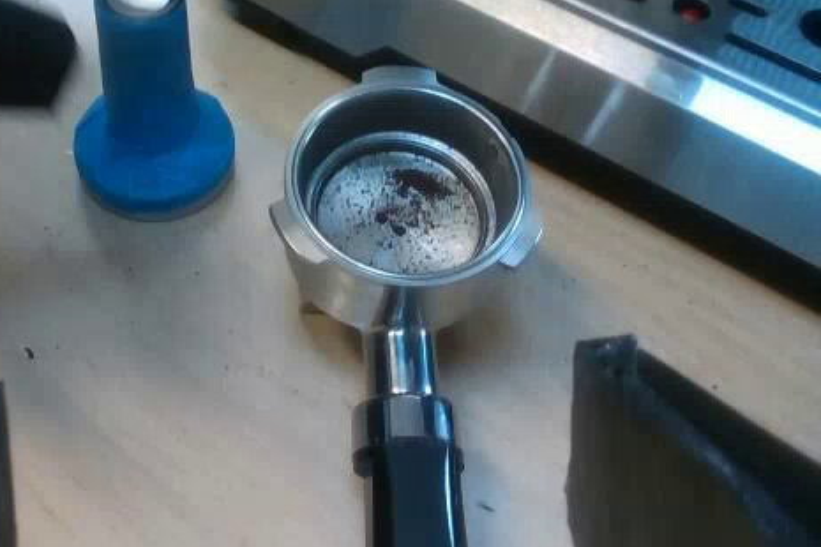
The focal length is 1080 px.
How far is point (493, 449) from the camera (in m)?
0.285
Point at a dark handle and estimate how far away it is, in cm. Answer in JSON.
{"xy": [415, 514], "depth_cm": 23.9}
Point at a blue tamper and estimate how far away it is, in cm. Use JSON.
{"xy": [156, 145], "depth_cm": 32.3}
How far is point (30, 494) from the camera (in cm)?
27.5
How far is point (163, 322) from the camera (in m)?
0.309
